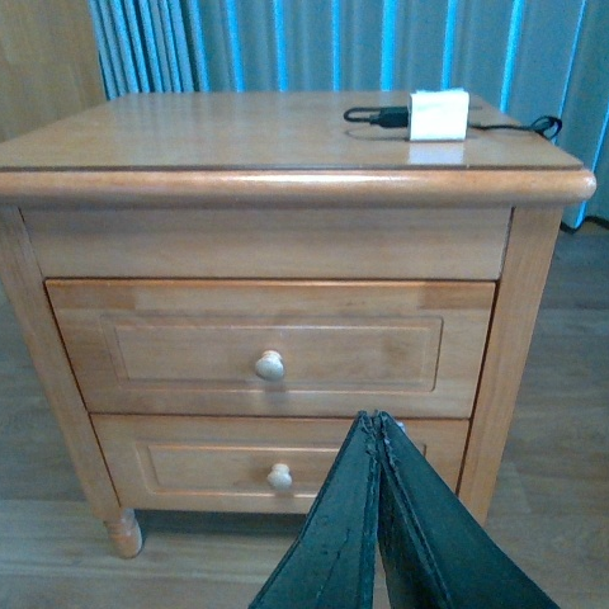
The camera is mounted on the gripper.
Please say if the white charger block seen at (438, 113) is on the left or right of the tool.
Answer: right
fingers to the drawer seen at (272, 349) how far
I need it in inches. Digits only.
Answer: 13.5
What is the up/down distance the TCP must travel in the tool frame to align with the white charger block seen at (438, 113)? I need it in inches.
Answer: up 0.1
How far forward is the white charger block seen at (438, 113), measured from the fingertips along where the gripper points? I need it in inches. Digits only.
Answer: 14.3
